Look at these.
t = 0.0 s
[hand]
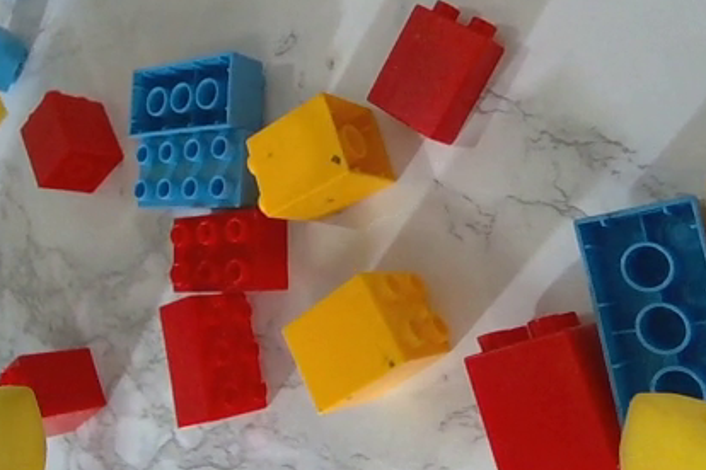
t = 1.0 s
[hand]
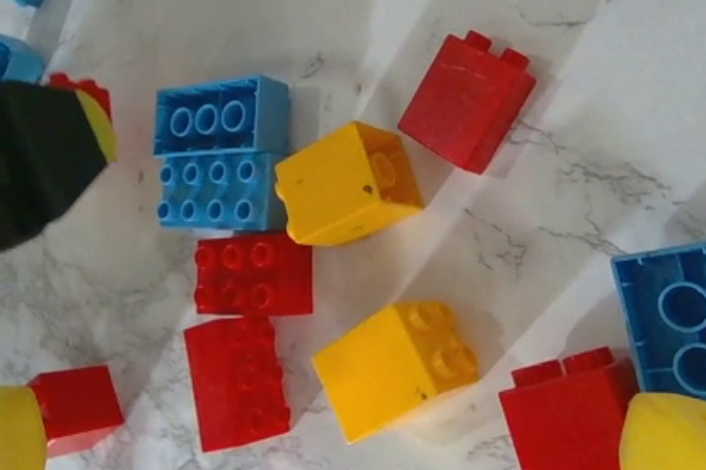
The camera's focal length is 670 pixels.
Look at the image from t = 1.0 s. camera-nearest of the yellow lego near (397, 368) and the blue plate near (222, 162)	the yellow lego
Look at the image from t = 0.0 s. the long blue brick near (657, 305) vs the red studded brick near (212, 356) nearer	the long blue brick
